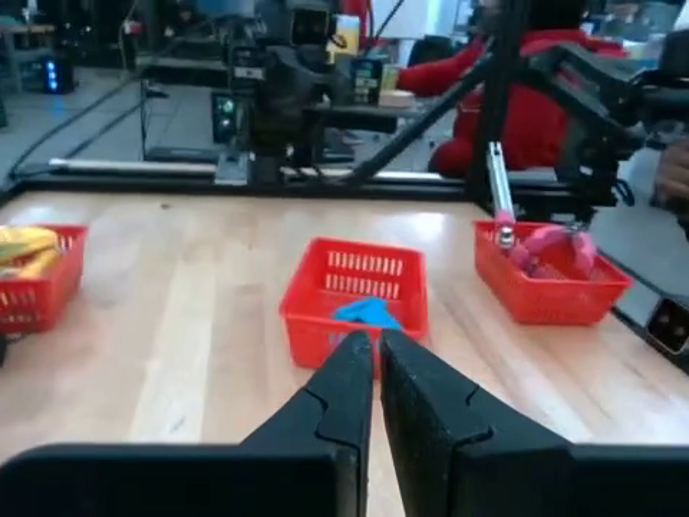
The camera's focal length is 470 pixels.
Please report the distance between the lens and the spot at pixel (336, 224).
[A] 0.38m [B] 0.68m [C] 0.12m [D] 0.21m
B

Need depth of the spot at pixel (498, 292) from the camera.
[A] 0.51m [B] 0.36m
A

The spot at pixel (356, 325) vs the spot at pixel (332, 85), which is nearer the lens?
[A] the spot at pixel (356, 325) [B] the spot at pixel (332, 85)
A

